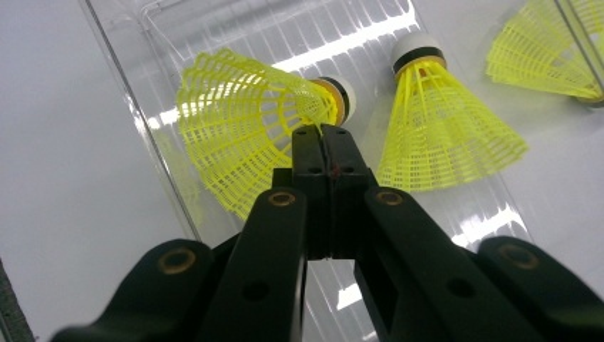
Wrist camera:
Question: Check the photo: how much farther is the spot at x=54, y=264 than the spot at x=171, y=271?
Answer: 4.0 inches

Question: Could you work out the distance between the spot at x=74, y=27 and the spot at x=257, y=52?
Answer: 4.0 inches

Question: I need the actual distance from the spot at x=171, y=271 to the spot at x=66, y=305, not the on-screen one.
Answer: 5.9 inches

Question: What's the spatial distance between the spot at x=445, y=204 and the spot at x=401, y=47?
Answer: 3.6 inches

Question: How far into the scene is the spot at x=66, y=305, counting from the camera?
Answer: 6.2 inches

